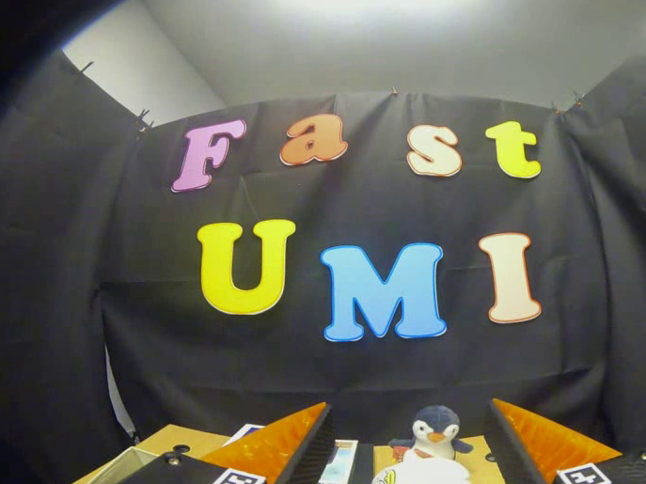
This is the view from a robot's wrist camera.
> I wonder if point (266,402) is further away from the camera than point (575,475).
Yes
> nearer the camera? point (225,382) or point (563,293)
Point (563,293)
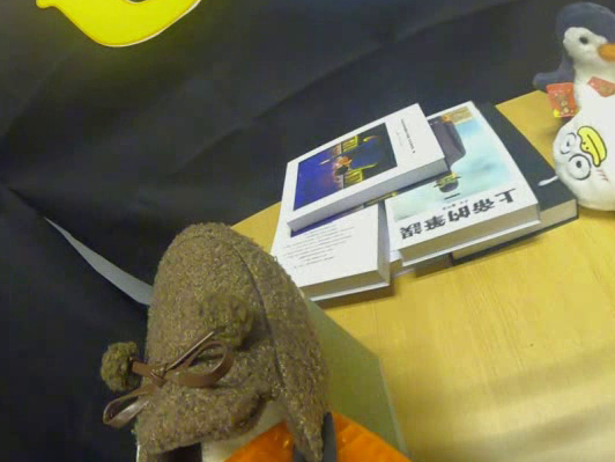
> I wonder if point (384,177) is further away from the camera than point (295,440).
Yes
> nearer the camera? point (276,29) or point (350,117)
Point (276,29)
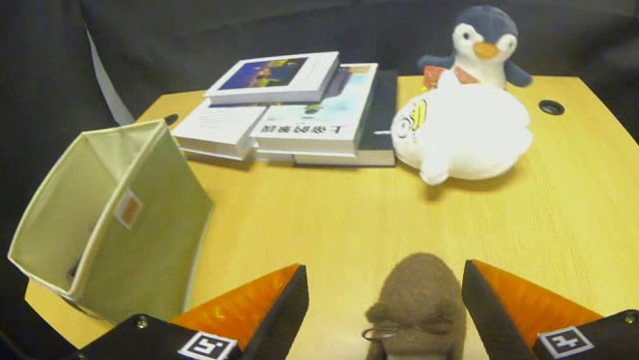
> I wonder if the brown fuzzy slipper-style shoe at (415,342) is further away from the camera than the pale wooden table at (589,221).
No
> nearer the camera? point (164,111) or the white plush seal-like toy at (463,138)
The white plush seal-like toy at (463,138)
